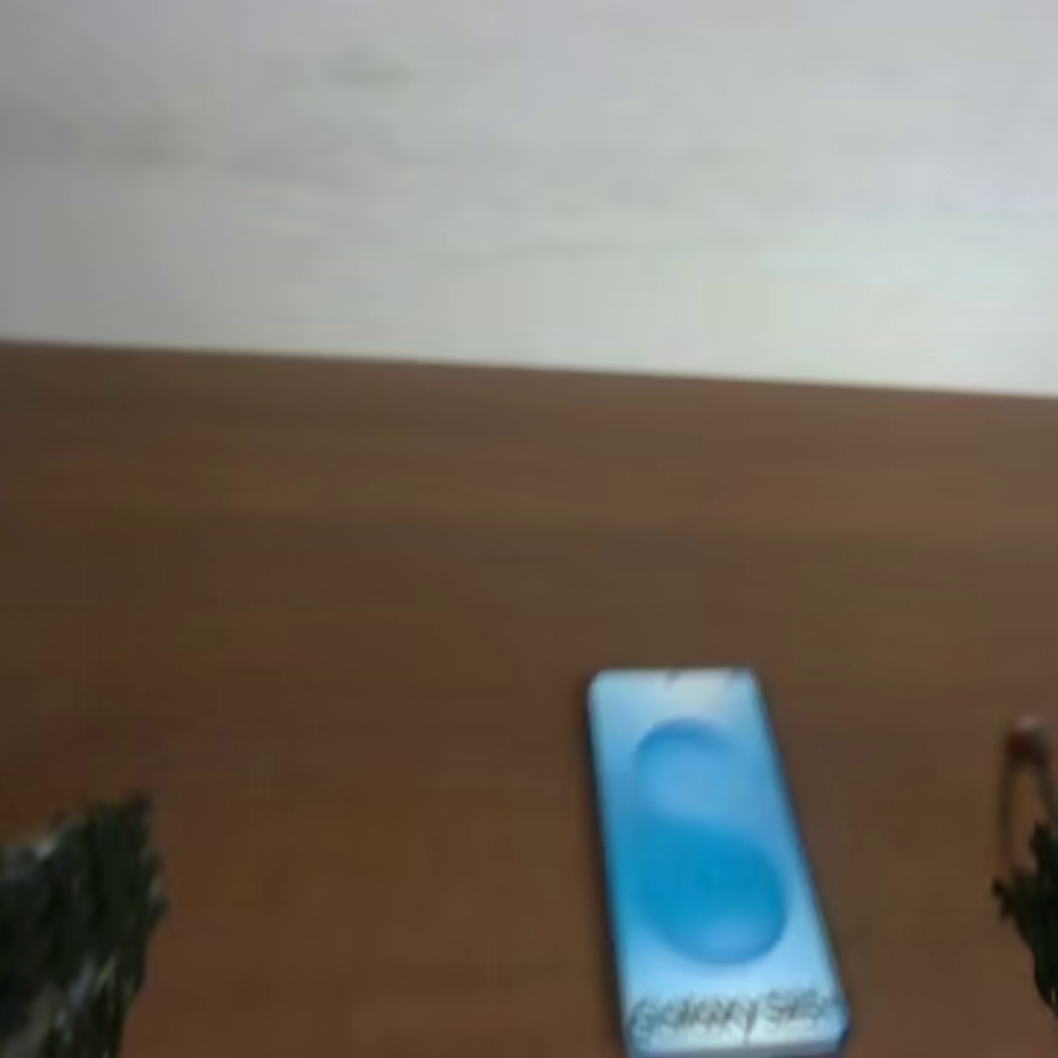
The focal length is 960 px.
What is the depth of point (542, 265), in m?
0.565
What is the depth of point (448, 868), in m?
0.347
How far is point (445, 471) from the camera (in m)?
0.521
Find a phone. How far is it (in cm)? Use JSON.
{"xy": [718, 936], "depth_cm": 33.5}
